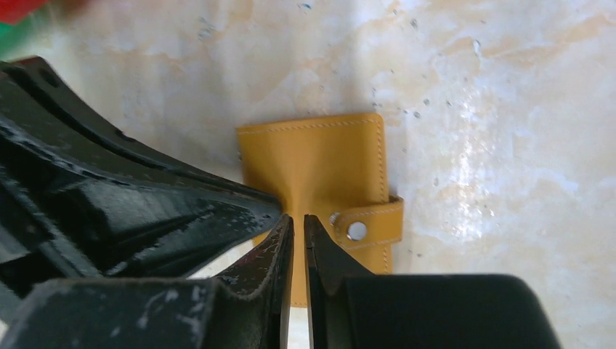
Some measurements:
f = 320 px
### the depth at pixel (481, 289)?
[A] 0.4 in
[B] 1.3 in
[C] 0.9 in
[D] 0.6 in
[B]

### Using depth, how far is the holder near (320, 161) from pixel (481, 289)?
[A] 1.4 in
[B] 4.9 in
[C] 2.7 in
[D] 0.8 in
[B]

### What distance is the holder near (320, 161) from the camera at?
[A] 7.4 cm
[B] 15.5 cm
[B]

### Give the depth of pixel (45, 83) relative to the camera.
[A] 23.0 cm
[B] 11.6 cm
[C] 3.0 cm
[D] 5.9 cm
[B]

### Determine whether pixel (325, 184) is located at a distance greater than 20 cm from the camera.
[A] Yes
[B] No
[B]

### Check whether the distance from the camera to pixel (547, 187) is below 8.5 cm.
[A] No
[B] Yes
[A]

